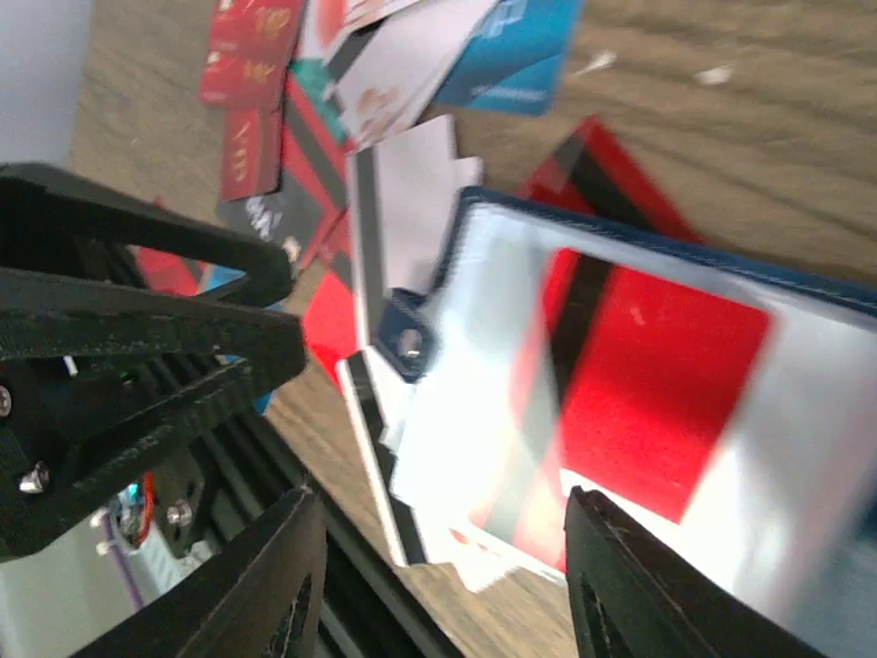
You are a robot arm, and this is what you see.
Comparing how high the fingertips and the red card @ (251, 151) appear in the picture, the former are lower.
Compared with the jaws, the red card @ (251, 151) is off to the left.
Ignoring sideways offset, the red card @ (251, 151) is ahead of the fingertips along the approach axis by 21.2 cm.
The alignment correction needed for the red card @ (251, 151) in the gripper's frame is 9.9 cm left and 3.9 cm up.
